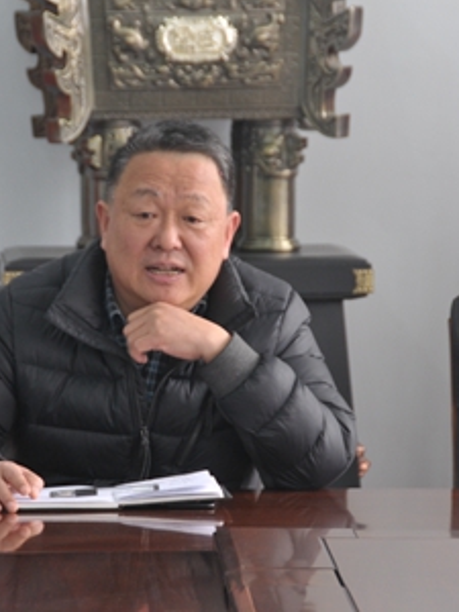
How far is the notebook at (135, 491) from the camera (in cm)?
685.5
